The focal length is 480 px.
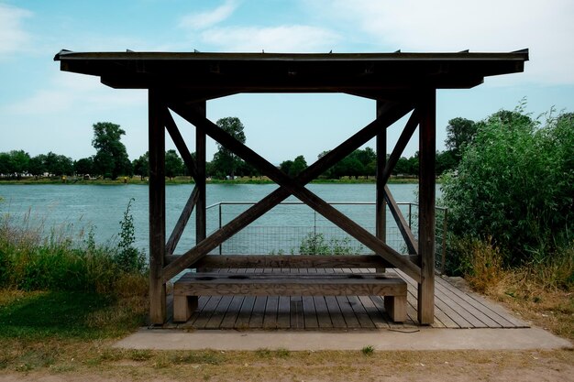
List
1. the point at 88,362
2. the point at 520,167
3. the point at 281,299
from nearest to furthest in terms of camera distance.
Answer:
the point at 88,362, the point at 281,299, the point at 520,167

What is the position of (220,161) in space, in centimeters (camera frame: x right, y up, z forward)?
(-549, 242, 3934)

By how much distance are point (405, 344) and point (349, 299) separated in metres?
1.70

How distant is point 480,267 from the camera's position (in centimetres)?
698

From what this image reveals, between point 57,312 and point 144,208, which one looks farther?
point 144,208

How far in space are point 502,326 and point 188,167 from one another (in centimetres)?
432

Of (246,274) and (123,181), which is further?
(123,181)

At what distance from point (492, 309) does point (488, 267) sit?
1331 millimetres

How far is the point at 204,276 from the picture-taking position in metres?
5.69

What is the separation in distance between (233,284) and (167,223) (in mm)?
17489

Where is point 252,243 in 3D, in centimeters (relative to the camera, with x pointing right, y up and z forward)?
(-77, -117, 1071)

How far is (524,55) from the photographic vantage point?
4539 mm

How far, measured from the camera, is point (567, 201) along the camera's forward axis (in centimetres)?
850

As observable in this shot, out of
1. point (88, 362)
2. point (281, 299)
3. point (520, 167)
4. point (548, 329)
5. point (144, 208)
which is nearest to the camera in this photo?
point (88, 362)

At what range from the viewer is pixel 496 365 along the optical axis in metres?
4.14

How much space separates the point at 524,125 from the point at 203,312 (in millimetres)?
7530

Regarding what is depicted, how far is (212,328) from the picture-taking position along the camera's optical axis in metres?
5.09

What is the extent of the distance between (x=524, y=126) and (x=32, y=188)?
71.4m

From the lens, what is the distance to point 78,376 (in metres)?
3.88

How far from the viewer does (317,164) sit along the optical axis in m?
5.32

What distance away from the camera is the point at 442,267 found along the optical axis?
7.98m

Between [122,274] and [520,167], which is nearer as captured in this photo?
[122,274]

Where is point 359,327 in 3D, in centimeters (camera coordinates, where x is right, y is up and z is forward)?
(79, -147, 514)
